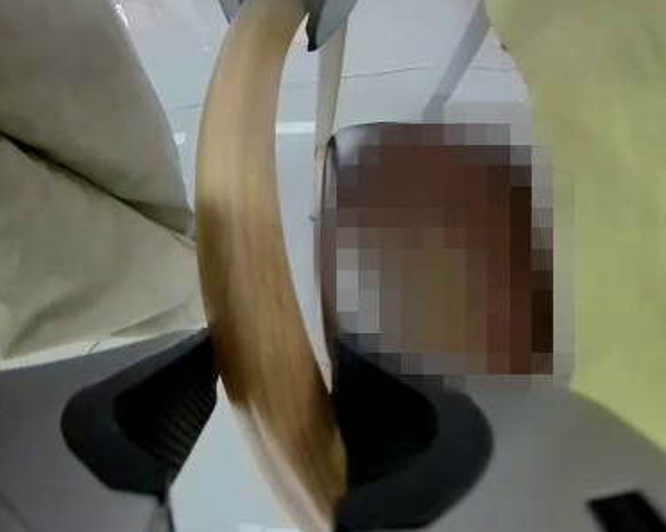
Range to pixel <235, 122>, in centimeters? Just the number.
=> 8.3
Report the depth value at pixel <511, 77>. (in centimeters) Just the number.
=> 97.2
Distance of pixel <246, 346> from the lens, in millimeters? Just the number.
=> 82
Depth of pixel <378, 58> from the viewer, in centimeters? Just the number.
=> 98.6
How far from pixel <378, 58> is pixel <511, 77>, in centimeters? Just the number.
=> 62.5
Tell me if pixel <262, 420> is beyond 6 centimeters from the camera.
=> Yes.
